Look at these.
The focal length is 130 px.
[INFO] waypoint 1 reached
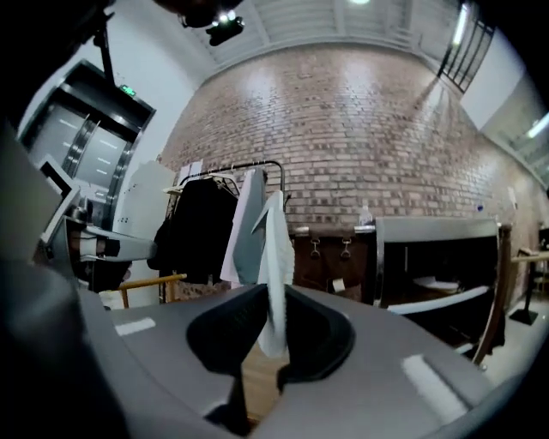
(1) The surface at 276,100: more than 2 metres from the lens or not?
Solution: nope
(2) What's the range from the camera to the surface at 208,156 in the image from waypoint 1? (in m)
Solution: ~1.393 metres
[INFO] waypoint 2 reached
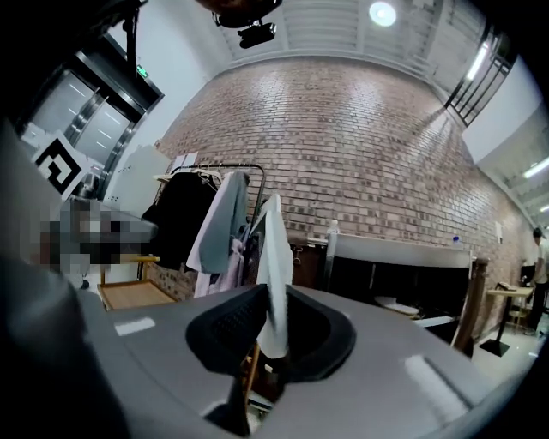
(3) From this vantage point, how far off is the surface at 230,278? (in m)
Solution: ~0.554 metres
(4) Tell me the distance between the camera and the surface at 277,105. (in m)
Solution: ~1.369 metres
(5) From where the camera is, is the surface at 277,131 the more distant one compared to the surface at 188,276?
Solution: yep
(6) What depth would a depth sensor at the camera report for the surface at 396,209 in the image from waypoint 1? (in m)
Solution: ~0.717 metres
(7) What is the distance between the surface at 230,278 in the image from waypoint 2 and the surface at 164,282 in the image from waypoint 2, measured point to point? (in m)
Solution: ~1.180 metres
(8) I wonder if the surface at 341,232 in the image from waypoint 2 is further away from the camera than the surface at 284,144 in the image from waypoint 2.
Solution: nope
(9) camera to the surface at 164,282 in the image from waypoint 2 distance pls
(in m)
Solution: ~1.046 metres
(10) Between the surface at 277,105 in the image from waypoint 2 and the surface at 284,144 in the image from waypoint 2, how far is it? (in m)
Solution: ~0.769 metres
